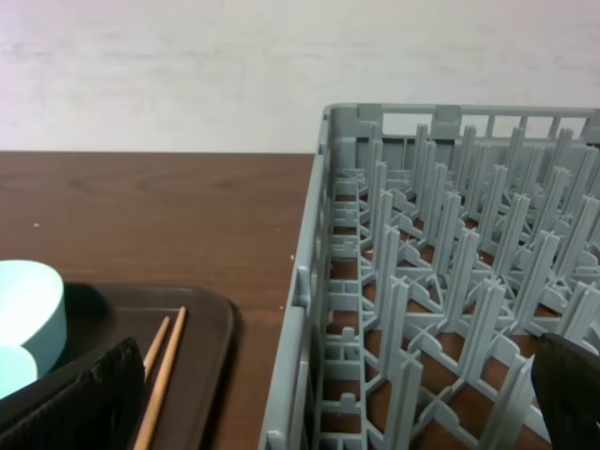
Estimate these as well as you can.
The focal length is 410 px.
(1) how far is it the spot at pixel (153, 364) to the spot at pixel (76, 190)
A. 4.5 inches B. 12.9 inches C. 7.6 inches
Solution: B
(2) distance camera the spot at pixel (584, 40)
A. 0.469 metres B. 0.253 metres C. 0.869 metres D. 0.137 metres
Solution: A
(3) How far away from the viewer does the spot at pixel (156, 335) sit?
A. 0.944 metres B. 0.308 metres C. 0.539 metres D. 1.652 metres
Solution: B
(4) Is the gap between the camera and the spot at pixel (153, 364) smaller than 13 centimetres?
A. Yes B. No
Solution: B
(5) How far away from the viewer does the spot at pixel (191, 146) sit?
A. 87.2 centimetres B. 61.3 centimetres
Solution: B
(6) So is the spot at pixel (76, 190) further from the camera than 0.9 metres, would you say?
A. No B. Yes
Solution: A
